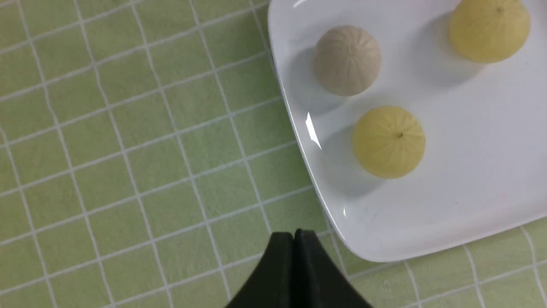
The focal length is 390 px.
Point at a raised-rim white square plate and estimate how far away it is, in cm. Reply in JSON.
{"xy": [472, 193], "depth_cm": 30.6}
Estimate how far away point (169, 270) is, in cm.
32.8
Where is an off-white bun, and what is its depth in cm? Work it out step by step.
Pixel: (348, 56)
Edges: (347, 25), (347, 96)
Apparent size = 96 - 25 = 71 px
Actual size: about 5.1 cm
Depth = focal length * actual size / apparent size = 390 * 5.1 / 71 = 28.0 cm
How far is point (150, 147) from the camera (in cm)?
33.4
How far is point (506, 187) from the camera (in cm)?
30.4
